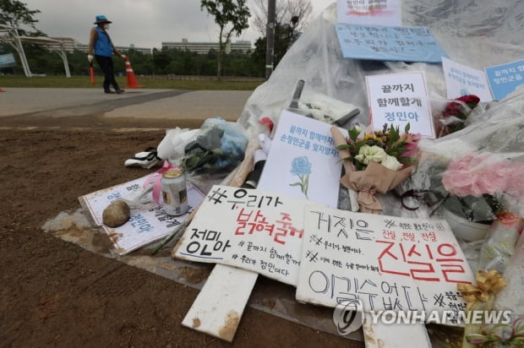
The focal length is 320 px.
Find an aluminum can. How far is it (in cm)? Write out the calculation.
Location: (174, 193)
Edges: (171, 169), (177, 214)
Span in the image = √((177 − 171)² + (214 − 169)²) = 45 px
Real span ≈ 12.1 cm
Distance from the camera = focal length × real span / span in the image = 320 × 12.1 / 45 = 86.0 cm
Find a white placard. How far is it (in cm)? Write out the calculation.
Location: (381, 263)
Edges: (302, 249), (472, 278)
Span in the image = √((472 − 302)² + (278 − 249)²) = 172 px
Real span ≈ 36.8 cm
Distance from the camera = focal length × real span / span in the image = 320 × 36.8 / 172 = 68.5 cm
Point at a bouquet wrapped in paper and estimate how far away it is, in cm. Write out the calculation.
Location: (375, 162)
Edges: (358, 210), (408, 123)
Span in the image = √((408 − 358)² + (210 − 123)²) = 100 px
Real span ≈ 26.6 cm
Distance from the camera = focal length × real span / span in the image = 320 × 26.6 / 100 = 85.1 cm
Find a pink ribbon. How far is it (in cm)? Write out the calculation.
Location: (158, 180)
Edges: (153, 199), (167, 160)
Span in the image = √((167 − 153)² + (199 − 160)²) = 41 px
Real span ≈ 11.8 cm
Distance from the camera = focal length × real span / span in the image = 320 × 11.8 / 41 = 92.1 cm
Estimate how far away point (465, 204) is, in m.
0.750
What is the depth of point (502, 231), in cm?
66.4
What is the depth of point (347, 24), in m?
1.349
